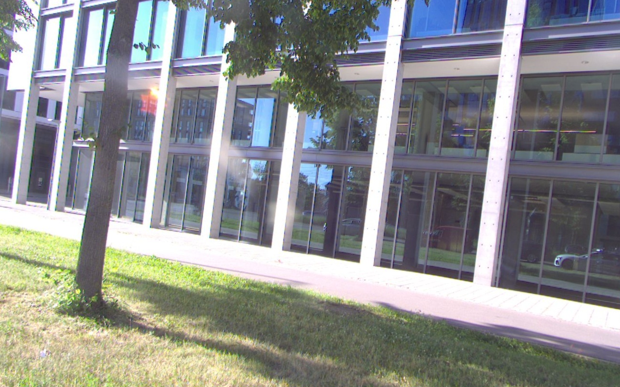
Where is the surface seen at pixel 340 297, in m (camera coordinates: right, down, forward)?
(0.62, 2.00, 9.35)

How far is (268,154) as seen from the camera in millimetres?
20580

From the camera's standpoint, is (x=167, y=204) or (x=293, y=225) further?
(x=167, y=204)

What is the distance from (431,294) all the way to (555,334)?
327cm

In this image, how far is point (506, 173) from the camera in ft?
44.0

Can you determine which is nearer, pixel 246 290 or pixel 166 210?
pixel 246 290

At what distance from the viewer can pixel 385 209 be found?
51.0ft

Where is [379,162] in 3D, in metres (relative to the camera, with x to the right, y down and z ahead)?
(2.28, -0.97, 15.47)

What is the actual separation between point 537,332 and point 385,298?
296cm

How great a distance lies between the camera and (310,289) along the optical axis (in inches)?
389

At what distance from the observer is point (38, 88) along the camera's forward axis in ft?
95.2

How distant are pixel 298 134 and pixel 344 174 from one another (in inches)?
93.9

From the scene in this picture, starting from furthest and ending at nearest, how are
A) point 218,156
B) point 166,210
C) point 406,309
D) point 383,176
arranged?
point 166,210
point 218,156
point 383,176
point 406,309

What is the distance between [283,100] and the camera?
24.9 feet

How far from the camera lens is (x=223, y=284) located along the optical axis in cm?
930

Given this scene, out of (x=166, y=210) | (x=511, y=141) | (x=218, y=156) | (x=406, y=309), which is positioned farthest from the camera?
(x=166, y=210)

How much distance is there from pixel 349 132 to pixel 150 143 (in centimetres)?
1188

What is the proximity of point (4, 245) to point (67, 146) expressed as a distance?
704 inches

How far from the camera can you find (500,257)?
1487 cm

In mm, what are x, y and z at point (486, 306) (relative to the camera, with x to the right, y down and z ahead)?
(3822, 2359, 9998)

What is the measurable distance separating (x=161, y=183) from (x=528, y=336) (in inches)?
704

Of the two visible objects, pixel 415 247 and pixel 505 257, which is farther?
pixel 415 247

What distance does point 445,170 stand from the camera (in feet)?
52.2
